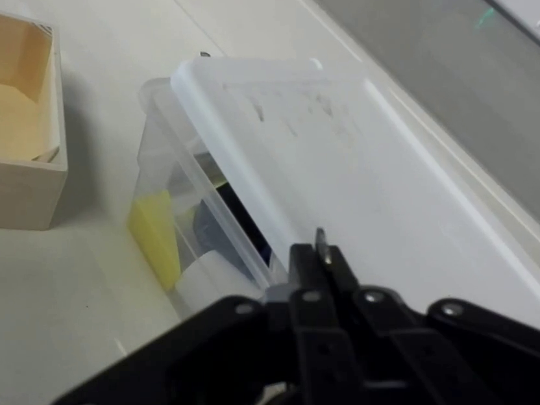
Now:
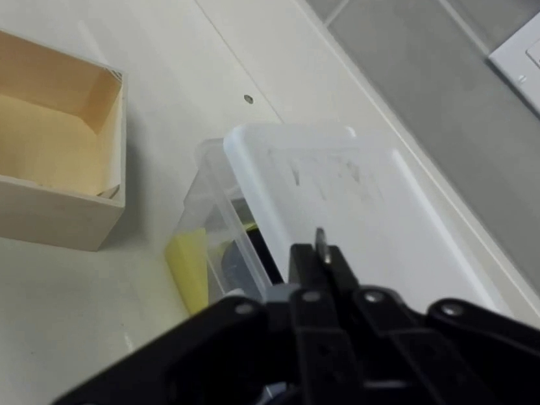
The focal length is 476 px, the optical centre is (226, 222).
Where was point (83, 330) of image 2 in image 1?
[41, 318]
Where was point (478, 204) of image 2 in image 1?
[463, 133]
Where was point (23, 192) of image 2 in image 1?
out of view
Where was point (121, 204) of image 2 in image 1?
[63, 167]
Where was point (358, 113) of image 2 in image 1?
[324, 52]
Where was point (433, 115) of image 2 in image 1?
[403, 43]
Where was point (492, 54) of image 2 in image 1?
out of view
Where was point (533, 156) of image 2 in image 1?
[515, 70]
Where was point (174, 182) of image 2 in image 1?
[131, 147]
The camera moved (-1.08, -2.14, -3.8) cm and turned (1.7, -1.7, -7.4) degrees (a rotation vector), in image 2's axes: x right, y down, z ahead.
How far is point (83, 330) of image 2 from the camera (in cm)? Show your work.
Same point in image 1: (41, 318)
Lens distortion: small
With the camera's turn undone = (41, 318) rotated by (-1.7, 1.7, 7.4) degrees = (44, 308)
Disparity in x = 44 - 83 = -39 px
Pixels from centre = 44 - 226 = -182 px
Depth = (focal length · move right - pixels from centre · move ahead) / disparity = (476 · (-1.08) - (-182) · (-3.8)) / (-39) = (-514.08 - 691.6) / (-39) = -1205.68 / (-39) = 30.9 cm
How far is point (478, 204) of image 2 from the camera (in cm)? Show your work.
Same point in image 1: (463, 133)
Lens distortion: small
With the camera's turn undone = (463, 133) rotated by (-1.7, 1.7, 7.4) degrees = (489, 179)
Disparity in y = 179 - 204 = -25 px
Pixels from centre = 179 - 222 = -43 px
Depth = (focal length · move down - pixels from centre · move ahead) / disparity = (476 · (-2.14) - (-43) · (-3.8)) / (-25) = (-1018.64 - 163.4) / (-25) = -1182.04 / (-25) = 47.3 cm
